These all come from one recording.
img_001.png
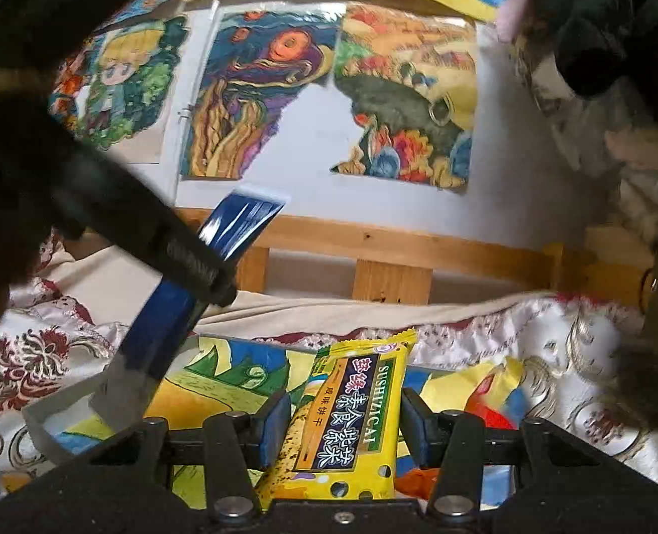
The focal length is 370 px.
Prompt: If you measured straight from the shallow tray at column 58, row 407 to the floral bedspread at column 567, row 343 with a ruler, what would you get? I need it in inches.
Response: 18.2 in.

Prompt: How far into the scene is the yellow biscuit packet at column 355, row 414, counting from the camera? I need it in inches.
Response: 4.9 in.

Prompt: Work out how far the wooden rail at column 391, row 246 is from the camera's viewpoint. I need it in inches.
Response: 22.2 in.

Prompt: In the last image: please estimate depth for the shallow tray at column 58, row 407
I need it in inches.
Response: 9.6 in.

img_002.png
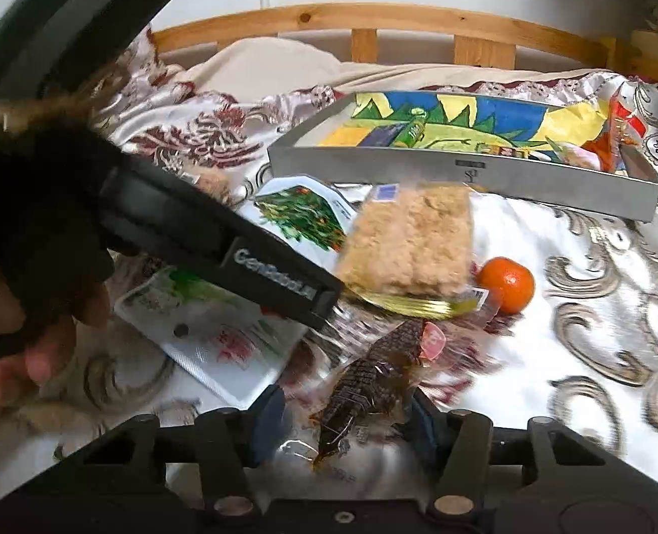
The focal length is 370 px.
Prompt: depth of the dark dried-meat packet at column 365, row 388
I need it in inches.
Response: 5.1 in.

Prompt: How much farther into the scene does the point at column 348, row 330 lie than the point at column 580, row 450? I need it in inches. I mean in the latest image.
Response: 4.8 in.

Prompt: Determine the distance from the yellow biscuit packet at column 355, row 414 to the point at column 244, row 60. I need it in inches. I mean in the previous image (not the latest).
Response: 27.9 in.

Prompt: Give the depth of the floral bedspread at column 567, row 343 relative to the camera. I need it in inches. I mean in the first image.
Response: 11.6 in.

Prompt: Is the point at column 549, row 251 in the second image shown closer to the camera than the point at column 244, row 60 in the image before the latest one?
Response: Yes.

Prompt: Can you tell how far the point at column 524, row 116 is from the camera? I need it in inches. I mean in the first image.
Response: 23.1 in.

